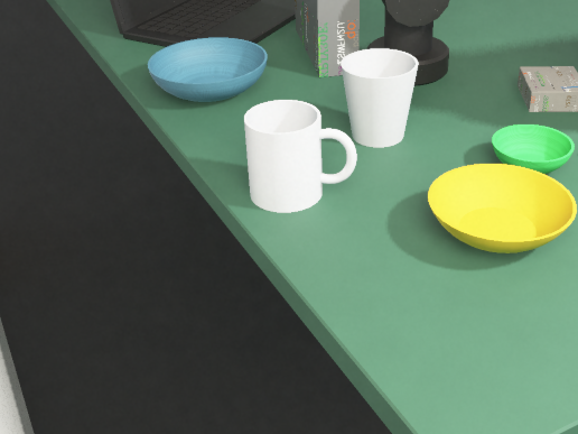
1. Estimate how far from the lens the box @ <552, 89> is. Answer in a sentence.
The camera is 37.0 inches from the box @ <552, 89>.
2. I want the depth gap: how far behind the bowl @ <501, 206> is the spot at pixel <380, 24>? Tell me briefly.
Roughly 18.1 inches farther from the camera.
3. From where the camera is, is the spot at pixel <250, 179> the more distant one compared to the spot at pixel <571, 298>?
Yes
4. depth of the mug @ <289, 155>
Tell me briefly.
Around 29.6 inches.
